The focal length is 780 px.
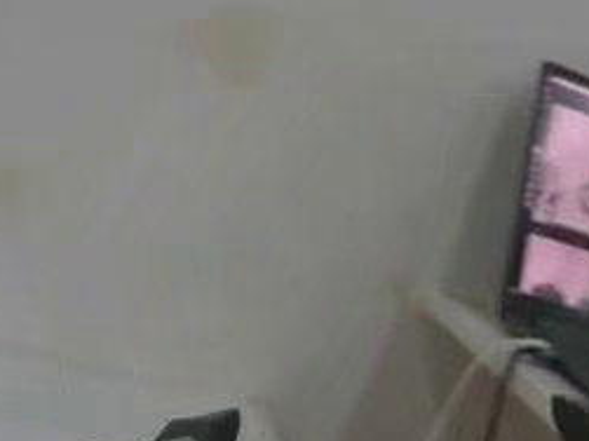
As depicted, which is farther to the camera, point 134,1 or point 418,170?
point 418,170

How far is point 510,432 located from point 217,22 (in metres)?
0.43

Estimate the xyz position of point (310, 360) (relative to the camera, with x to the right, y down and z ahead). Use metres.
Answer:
(0.019, 0.141, 0.778)

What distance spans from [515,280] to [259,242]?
24.4 centimetres

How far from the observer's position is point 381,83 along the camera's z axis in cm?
74.4

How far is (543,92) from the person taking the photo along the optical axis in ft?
2.43

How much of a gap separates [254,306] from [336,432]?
166 millimetres

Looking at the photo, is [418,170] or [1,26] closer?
[1,26]

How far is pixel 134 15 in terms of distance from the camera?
0.69 meters

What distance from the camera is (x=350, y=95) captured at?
0.74 m

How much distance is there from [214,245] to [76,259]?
123 millimetres

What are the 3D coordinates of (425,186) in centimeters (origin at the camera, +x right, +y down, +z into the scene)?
(13.4, -3.4, 77.3)

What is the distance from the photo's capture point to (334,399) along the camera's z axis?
2.594 ft

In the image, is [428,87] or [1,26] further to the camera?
[428,87]

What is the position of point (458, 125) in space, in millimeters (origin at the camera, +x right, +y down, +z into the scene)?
(167, -95, 769)

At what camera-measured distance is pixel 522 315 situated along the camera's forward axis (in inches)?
27.56

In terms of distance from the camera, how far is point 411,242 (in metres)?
0.78

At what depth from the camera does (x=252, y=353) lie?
0.76 metres

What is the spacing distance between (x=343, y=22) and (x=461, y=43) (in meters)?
0.12

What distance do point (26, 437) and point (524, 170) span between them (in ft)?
1.59

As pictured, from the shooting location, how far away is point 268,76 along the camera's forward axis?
28.39 inches
